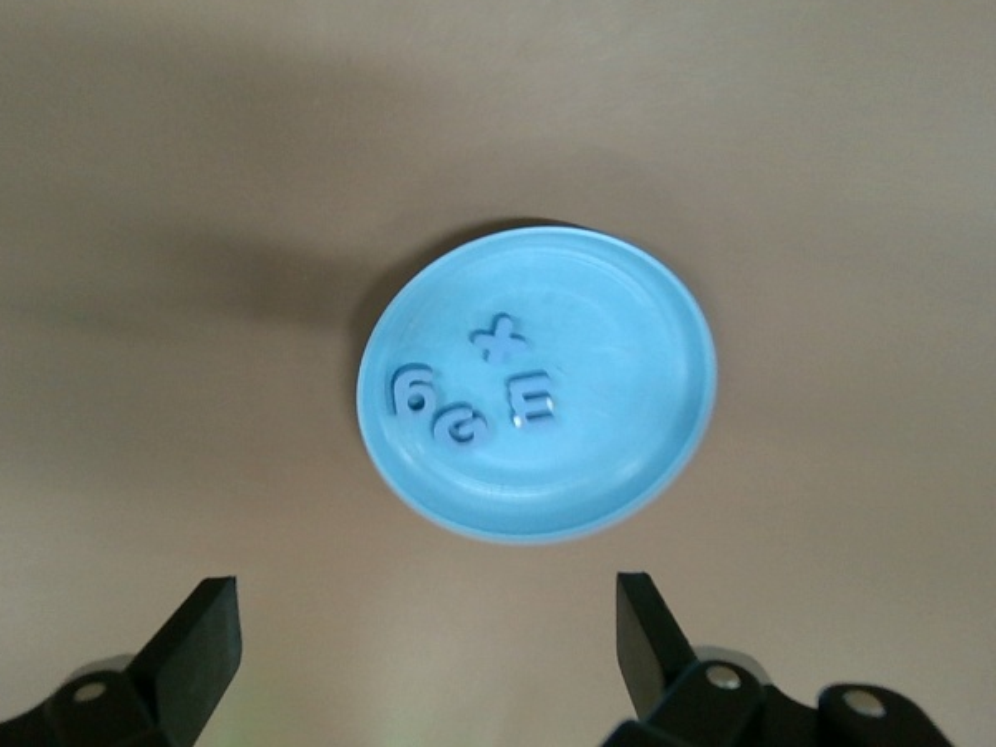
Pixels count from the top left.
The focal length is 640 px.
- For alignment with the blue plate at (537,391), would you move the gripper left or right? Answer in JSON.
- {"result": "right"}
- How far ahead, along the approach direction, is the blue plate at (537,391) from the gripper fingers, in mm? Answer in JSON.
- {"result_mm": 209}
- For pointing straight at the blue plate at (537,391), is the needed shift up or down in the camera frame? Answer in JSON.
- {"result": "up"}
